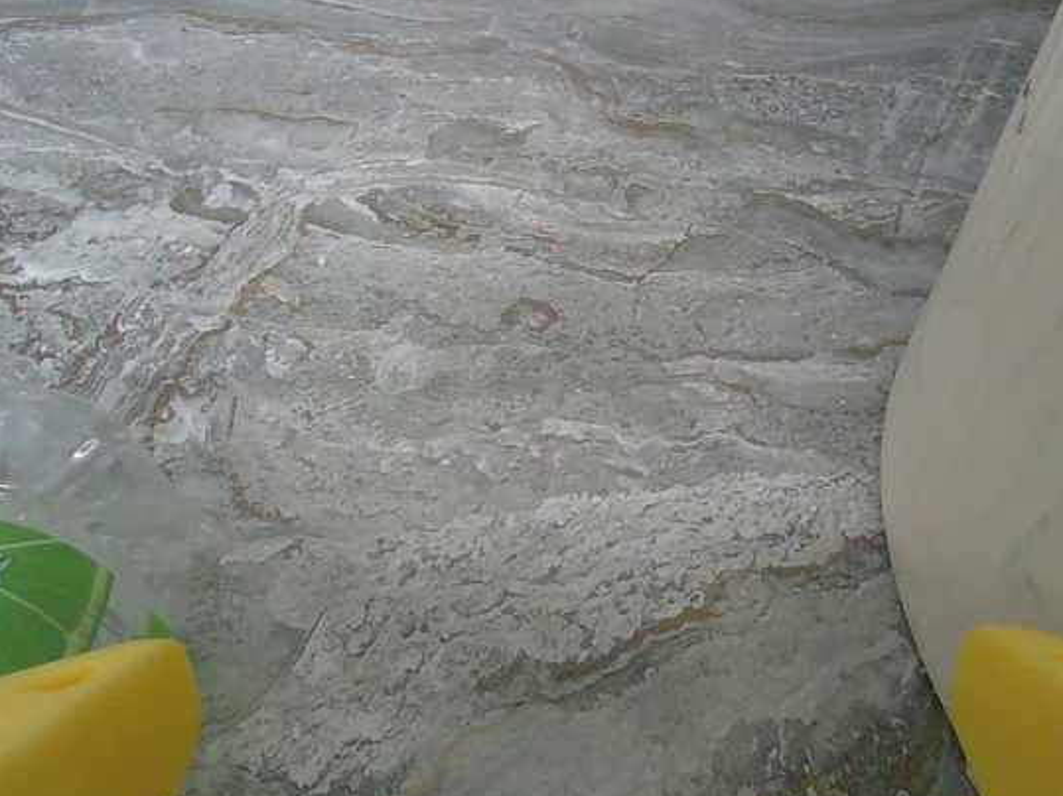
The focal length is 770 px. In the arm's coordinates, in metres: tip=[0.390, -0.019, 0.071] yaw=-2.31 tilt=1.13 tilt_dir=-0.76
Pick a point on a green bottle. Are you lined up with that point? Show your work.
Green bottle: pixel (22, 566)
Where the gripper would land, going straight down: (569, 776)
Gap right in the picture ≈ -0.075 m
Gap up in the picture ≈ 0.016 m
Picture right, in the arm's axes = (cos(yaw), sin(yaw)) = (cos(-2.31), sin(-2.31)) = (-0.674, -0.739)
Picture up, in the arm's axes = (-sin(yaw), cos(yaw)) = (0.739, -0.674)
Move = gap right * picture right + gap up * picture up = -0.075 * (-0.674, -0.739) + 0.016 * (0.739, -0.674) = (0.062, 0.045) m
Goal = tip + move = (0.390, -0.019) + (0.062, 0.045) = (0.452, 0.026) m
Length of the move = sqrt(0.062^2 + 0.045^2) = 0.077 m
Lined up (within 0.02 m)? 0.077 >= 0.02, so no
